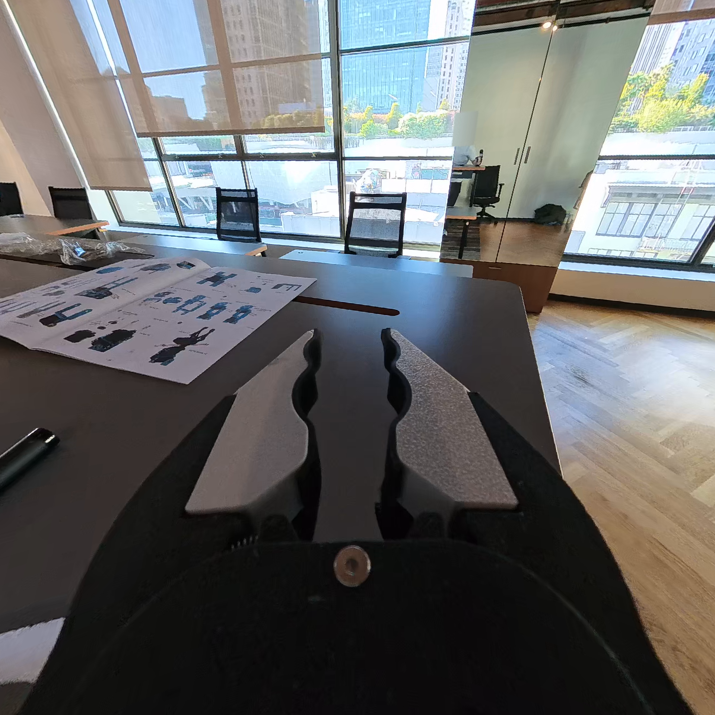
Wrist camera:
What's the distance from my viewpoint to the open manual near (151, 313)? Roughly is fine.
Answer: roughly 388 millimetres
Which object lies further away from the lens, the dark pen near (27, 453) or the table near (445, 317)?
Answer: the table
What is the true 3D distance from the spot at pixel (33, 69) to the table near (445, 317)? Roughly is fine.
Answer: roughly 5874 millimetres
